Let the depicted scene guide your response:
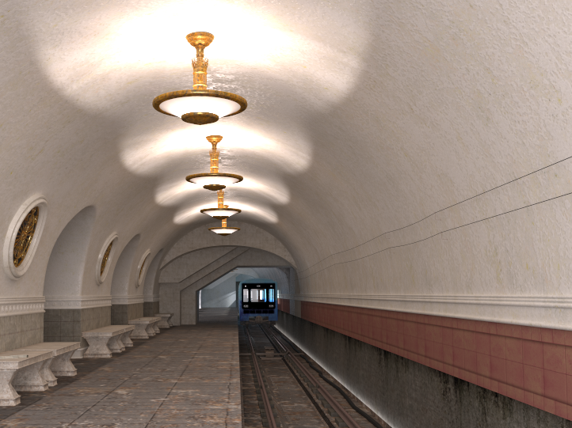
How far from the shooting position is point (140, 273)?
2172cm

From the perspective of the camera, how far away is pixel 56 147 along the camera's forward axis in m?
8.94

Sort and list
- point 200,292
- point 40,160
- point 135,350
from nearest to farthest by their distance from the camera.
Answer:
point 40,160 < point 135,350 < point 200,292

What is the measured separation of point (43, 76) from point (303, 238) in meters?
14.0

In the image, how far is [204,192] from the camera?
61.4ft

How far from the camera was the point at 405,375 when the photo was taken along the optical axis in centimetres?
1089

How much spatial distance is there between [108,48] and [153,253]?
52.5 feet

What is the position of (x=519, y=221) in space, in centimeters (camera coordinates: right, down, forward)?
(198, 7, 611)

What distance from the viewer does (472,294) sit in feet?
24.6

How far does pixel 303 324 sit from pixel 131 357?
14466 millimetres

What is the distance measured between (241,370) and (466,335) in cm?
1368

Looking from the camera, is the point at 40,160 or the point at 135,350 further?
the point at 135,350

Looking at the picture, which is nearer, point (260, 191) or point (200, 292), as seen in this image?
point (260, 191)

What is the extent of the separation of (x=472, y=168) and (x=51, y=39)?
4111 mm

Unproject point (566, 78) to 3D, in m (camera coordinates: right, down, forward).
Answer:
(1.78, -0.86, 4.63)

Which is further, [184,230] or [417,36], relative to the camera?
[184,230]

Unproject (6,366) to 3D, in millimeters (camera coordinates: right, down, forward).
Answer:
(-3163, 1731, 7723)

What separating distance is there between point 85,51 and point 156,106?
0.90 m

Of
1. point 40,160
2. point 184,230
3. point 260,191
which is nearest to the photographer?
point 40,160

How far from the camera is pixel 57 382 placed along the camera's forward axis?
978cm

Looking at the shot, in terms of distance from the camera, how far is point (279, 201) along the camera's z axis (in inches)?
715

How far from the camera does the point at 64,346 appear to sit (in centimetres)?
987

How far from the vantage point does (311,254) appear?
20.8 m
